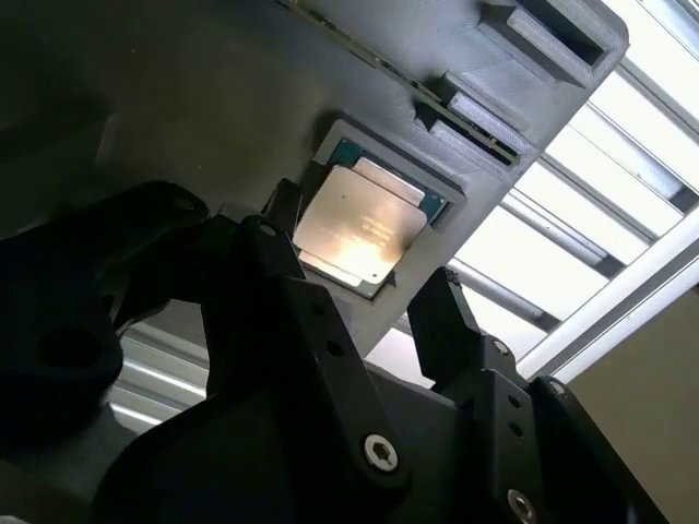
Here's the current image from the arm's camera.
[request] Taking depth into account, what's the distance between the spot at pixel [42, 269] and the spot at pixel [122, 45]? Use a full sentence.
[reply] The real-world distance between the spot at pixel [42, 269] and the spot at pixel [122, 45] is approximately 108 millimeters.
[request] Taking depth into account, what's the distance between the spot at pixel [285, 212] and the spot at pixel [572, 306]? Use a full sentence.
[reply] The real-world distance between the spot at pixel [285, 212] and the spot at pixel [572, 306] is approximately 160 millimeters.
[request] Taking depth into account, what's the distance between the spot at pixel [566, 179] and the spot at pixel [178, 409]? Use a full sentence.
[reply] The real-world distance between the spot at pixel [566, 179] and the spot at pixel [178, 409] is approximately 235 millimeters.
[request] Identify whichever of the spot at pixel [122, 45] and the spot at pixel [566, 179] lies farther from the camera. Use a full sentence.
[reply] Ranking the spot at pixel [122, 45] and the spot at pixel [566, 179] by depth, the farther comes out as the spot at pixel [566, 179].
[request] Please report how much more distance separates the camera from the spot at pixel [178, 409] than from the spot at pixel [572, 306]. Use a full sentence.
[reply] The spot at pixel [178, 409] sits deeper in the scene than the spot at pixel [572, 306], by 36 millimeters.
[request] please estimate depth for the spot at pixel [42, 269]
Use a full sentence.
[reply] Seen from the camera, the spot at pixel [42, 269] lies at a depth of 68 millimeters.
